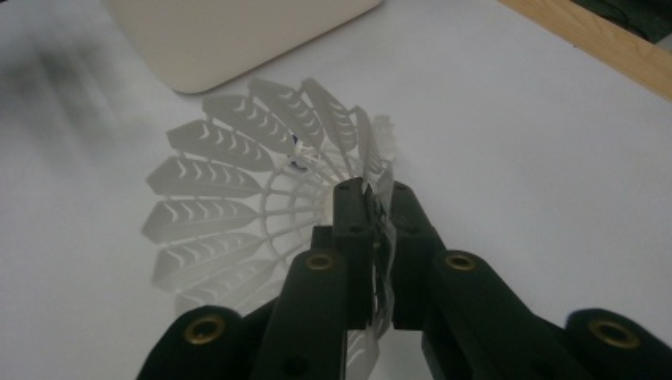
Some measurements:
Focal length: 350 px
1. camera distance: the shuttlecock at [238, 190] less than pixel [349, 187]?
No
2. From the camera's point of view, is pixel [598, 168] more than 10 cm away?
Yes
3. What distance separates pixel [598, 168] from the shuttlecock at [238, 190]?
26.4 cm
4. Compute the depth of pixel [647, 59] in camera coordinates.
34.3 cm
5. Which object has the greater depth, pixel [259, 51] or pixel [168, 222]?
Pixel [259, 51]
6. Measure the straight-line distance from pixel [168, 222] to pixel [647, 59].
45.4 cm
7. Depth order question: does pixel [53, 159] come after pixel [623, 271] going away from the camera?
Yes
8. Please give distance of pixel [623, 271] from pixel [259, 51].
30.7 cm
